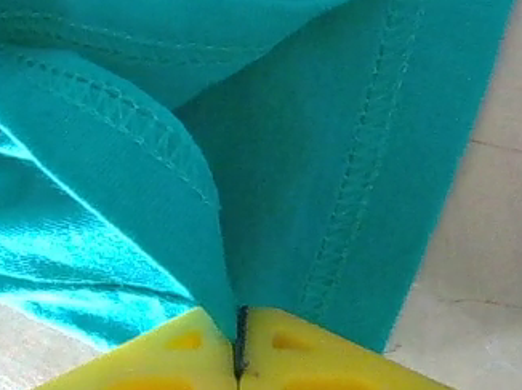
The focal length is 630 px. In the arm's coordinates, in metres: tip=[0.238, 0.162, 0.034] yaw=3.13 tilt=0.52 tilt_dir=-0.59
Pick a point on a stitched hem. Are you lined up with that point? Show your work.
Stitched hem: at (127, 42)
Going straight down, the gripper lands at: (285, 288)
Offset right in the picture ≈ -0.023 m
Offset up in the picture ≈ 0.044 m
Picture right, in the arm's axes = (cos(yaw), sin(yaw)) = (cos(3.13), sin(3.13)) = (-1.000, 0.012)
Picture up, in the arm's axes = (-sin(yaw), cos(yaw)) = (-0.012, -1.000)
Move = offset right × picture right + offset up × picture up = -0.023 × (-1.000, 0.012) + 0.044 × (-0.012, -1.000) = (0.022, -0.044) m
New position = tip + move = (0.238, 0.162) + (0.022, -0.044) = (0.260, 0.118) m
Distance to move = √(0.022² + (-0.044)²) = 0.049 m
Lined up (within 0.02 m)? 0.049 ≥ 0.02, so no
